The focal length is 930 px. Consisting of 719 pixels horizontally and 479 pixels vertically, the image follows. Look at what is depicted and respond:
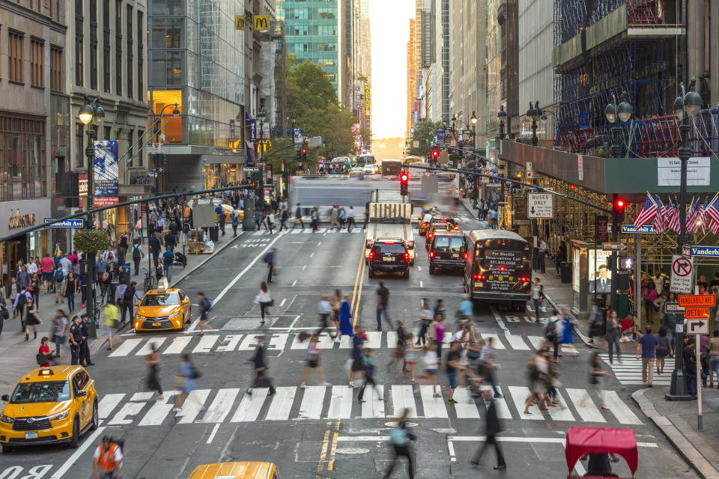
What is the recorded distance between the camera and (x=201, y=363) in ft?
97.6

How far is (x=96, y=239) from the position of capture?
35.7 m

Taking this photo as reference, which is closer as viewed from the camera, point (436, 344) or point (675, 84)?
point (436, 344)

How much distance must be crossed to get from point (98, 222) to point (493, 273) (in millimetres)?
26317

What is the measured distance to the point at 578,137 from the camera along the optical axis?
186 ft

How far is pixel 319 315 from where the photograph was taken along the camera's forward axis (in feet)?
124

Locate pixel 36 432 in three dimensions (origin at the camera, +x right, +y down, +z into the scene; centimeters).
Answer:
(-703, 421, 2027)

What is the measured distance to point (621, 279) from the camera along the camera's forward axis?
3359 cm

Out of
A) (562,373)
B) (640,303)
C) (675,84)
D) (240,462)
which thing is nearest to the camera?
(240,462)

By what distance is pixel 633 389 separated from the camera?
1045 inches

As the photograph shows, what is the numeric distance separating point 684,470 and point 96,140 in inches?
1794

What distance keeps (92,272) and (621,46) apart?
1157 inches

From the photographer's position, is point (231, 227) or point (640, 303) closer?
point (640, 303)

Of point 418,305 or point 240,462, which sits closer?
point 240,462

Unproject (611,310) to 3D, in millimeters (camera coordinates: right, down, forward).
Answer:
(8125, 2306, 30016)

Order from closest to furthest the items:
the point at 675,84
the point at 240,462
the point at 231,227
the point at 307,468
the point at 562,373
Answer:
the point at 240,462, the point at 307,468, the point at 562,373, the point at 675,84, the point at 231,227

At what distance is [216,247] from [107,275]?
764 inches

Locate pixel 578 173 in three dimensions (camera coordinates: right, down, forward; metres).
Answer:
(9.16, -2.77, 38.94)

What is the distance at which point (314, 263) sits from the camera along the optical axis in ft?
174

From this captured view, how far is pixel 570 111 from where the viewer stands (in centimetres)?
6344

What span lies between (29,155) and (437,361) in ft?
95.9

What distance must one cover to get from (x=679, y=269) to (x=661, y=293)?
12269mm

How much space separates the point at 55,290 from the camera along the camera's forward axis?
43.3 metres
